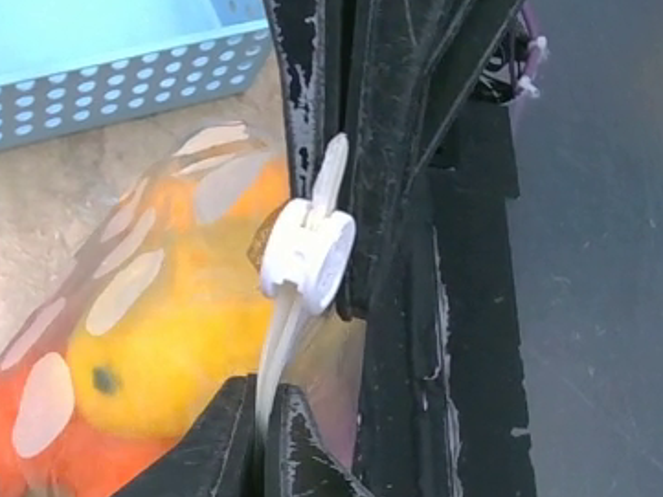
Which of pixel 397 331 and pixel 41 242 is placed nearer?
pixel 41 242

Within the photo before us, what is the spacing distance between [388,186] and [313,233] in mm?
14

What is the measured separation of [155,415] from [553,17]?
1.573 ft

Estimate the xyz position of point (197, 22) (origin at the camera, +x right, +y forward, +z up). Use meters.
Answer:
(-0.080, 0.468, 0.133)

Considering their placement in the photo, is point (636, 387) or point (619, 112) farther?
point (619, 112)

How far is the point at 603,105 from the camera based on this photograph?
554 millimetres

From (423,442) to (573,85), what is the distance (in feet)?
0.909

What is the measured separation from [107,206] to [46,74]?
0.089 meters

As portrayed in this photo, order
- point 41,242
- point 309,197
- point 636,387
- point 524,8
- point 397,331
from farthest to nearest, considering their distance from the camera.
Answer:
point 524,8 → point 636,387 → point 397,331 → point 41,242 → point 309,197

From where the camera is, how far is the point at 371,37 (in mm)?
113

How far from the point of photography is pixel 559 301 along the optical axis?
484mm

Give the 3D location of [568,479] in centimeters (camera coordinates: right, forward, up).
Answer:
(13.3, 44.5, -13.0)

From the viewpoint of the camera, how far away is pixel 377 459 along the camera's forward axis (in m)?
0.412

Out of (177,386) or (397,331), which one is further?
(397,331)

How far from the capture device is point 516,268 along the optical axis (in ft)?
1.581

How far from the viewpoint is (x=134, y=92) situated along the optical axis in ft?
1.316

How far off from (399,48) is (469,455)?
352 millimetres

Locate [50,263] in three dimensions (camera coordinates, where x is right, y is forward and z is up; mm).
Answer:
(-141, 393, -7)

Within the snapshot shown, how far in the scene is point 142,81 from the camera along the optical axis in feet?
1.281

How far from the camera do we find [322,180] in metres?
0.120

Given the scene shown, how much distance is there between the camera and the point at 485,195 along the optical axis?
0.492 meters

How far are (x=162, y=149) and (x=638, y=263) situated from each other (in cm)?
30.9

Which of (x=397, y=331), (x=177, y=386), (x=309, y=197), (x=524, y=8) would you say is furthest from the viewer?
(x=524, y=8)
